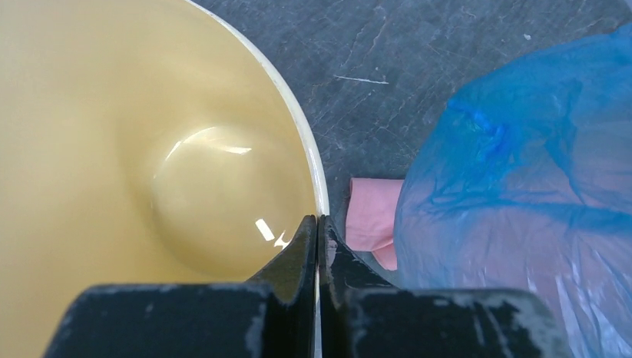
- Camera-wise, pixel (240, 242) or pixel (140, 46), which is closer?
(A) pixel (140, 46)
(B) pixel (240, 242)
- (A)
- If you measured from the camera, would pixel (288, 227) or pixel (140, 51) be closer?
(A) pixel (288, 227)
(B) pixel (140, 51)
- (B)
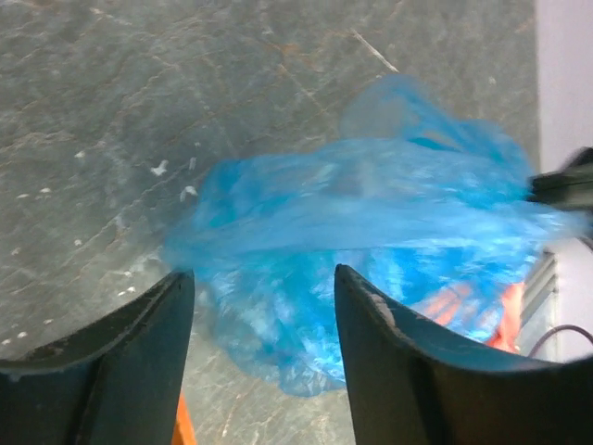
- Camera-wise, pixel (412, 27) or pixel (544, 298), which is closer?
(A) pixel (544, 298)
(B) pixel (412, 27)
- (B)
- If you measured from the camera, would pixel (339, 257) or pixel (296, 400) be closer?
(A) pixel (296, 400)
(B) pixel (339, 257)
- (B)
